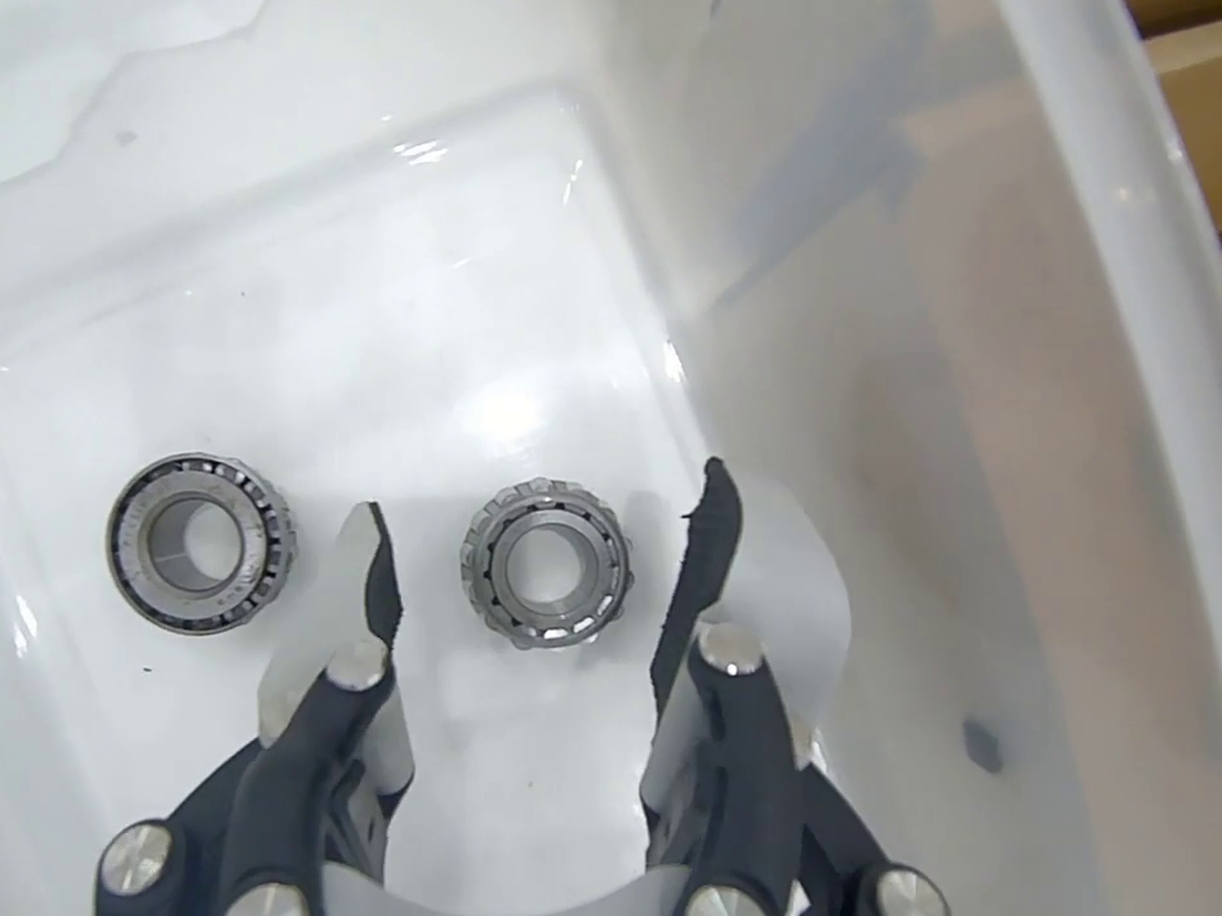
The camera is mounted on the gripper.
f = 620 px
0.7 in of clearance, enough for the larger bearing at (187,592)?
(a) Yes
(b) No
(b) No
What's the camera's distance to the translucent white plastic bin at (600,172)?
(a) 2 in
(b) 3 in
(c) 4 in
(d) 6 in
(d) 6 in
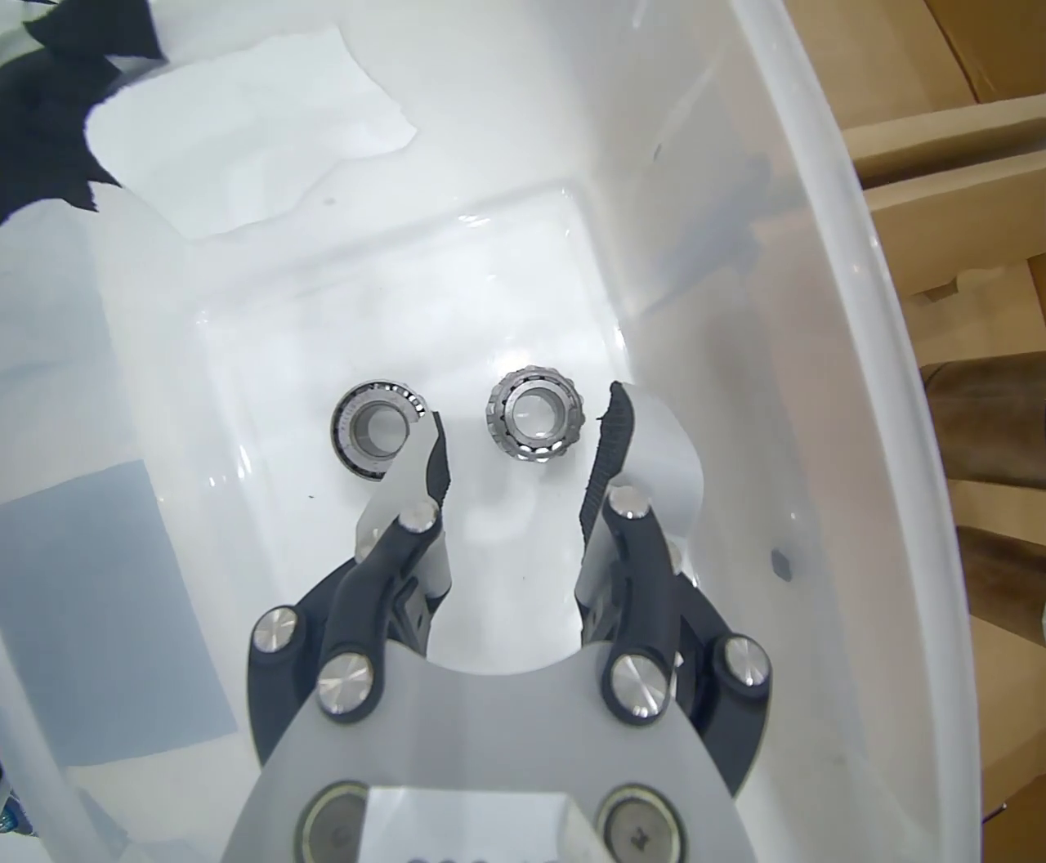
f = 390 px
0.78 in of clearance, enough for the silver metal bushing at (535,418)?
(a) Yes
(b) No
(b) No
What's the camera's distance to the silver metal bushing at (535,418)?
(a) 3 in
(b) 6 in
(c) 1 in
(b) 6 in
